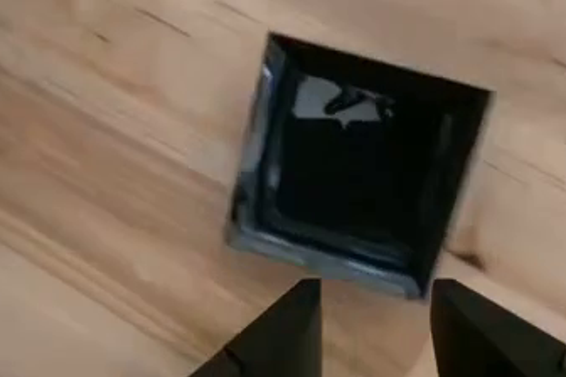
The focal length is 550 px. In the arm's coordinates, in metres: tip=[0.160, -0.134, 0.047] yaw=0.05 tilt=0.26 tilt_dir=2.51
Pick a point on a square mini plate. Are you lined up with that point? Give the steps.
Square mini plate: at (361, 169)
Where the gripper would land: (405, 231)
Gap right in the image ≈ -0.014 m
Gap up in the image ≈ 0.019 m
Image right, in the arm's axes = (cos(yaw), sin(yaw)) = (cos(0.05), sin(0.05)) = (0.999, 0.050)
Image up, in the arm's axes = (-sin(yaw), cos(yaw)) = (-0.050, 0.999)
Move = gap right × image right + gap up × image up = -0.014 × (0.999, 0.050) + 0.019 × (-0.050, 0.999) = (-0.015, 0.018) m
Goal = tip + move = (0.160, -0.134) + (-0.015, 0.018) = (0.145, -0.116) m
Length of the move = √((-0.015)² + 0.018²) = 0.023 m
Lined up (within 0.02 m)? 0.023 ≥ 0.02, so no
